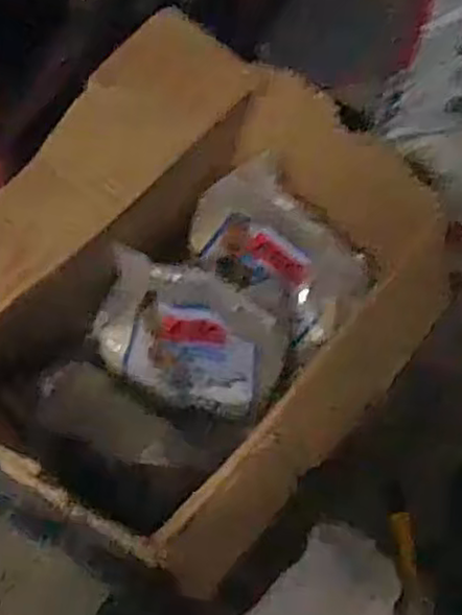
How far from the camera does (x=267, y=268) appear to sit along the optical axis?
2.276 ft

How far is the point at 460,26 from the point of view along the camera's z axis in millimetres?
865

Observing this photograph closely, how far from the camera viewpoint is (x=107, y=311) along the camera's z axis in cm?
67.0

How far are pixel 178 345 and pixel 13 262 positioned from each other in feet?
0.601

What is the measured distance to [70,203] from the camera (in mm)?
569

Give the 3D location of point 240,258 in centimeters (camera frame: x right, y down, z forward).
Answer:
(0.9, -4.7, 70.1)

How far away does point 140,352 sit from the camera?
678mm

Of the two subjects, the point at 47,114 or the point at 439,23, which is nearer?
the point at 47,114

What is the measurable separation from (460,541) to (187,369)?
1.207 feet

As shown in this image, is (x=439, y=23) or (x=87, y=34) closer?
(x=87, y=34)

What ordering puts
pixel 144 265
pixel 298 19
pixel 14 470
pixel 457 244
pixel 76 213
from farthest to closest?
pixel 298 19 → pixel 457 244 → pixel 144 265 → pixel 76 213 → pixel 14 470

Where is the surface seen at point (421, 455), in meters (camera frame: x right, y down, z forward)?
(0.208, 0.163, 0.823)

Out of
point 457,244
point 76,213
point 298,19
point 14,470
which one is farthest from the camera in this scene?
point 298,19

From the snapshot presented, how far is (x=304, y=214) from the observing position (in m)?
0.666

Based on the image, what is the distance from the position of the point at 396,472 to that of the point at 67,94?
1.748ft

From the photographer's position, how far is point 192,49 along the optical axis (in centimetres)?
60.8

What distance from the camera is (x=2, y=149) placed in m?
0.559

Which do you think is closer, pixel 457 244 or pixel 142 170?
pixel 142 170

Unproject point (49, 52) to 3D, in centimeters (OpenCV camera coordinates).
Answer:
(-13.9, -19.6, 54.9)

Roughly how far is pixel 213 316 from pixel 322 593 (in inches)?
9.39

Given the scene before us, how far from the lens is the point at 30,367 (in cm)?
61.6

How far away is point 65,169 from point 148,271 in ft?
0.364

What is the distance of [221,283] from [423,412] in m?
0.327
